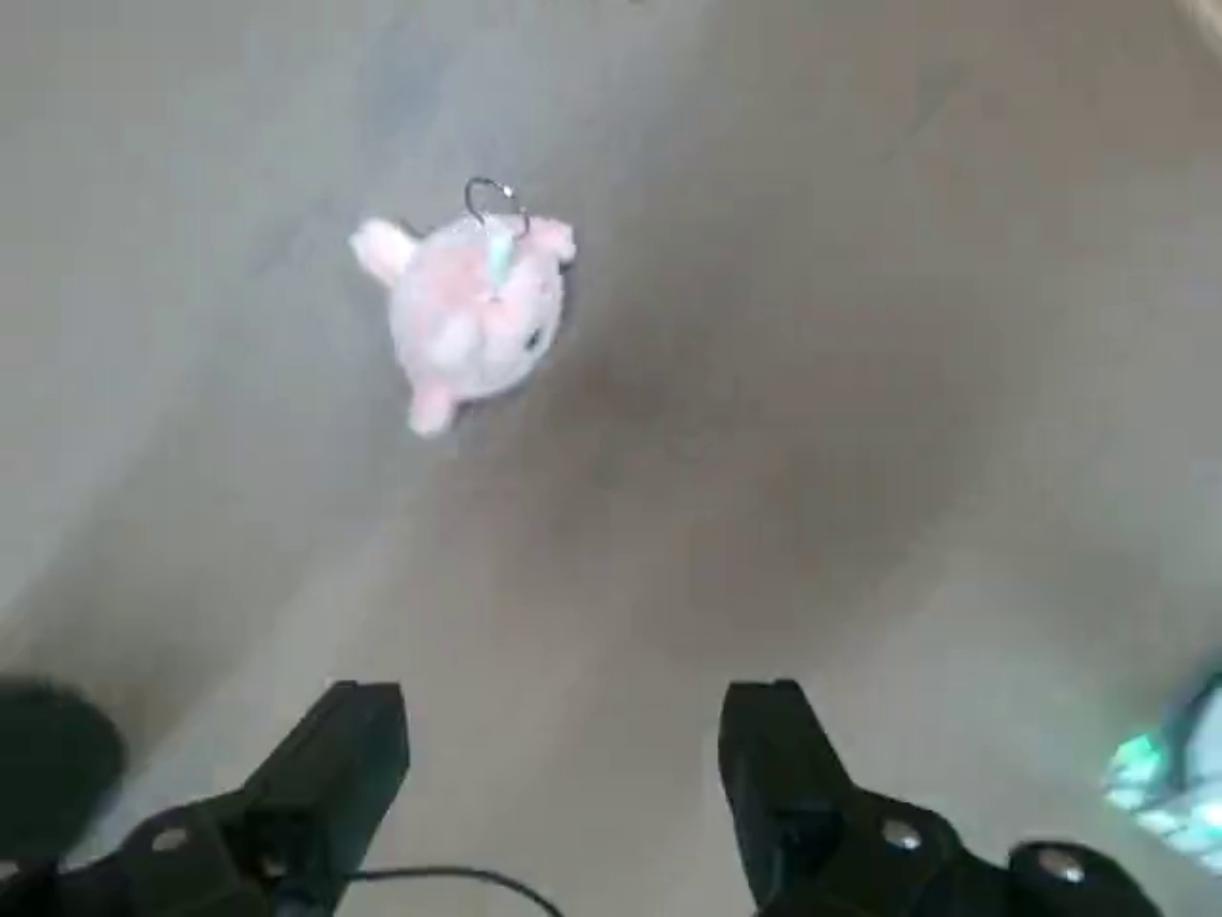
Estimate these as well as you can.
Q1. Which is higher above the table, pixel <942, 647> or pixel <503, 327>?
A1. pixel <503, 327>

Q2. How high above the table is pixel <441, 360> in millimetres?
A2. 79 millimetres

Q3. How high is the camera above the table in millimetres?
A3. 369 millimetres

